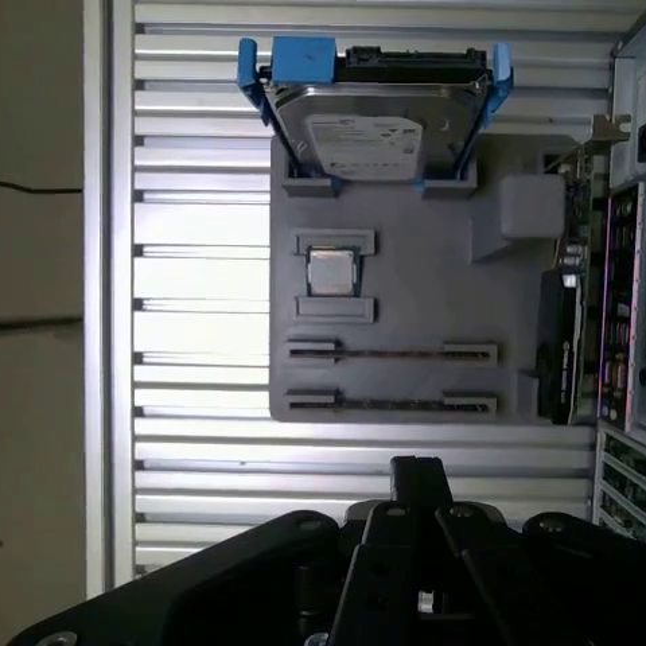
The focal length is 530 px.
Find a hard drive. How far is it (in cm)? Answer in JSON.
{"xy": [365, 115], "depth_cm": 25.3}
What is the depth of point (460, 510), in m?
0.125
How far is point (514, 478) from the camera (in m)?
0.391
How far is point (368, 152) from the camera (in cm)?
30.8
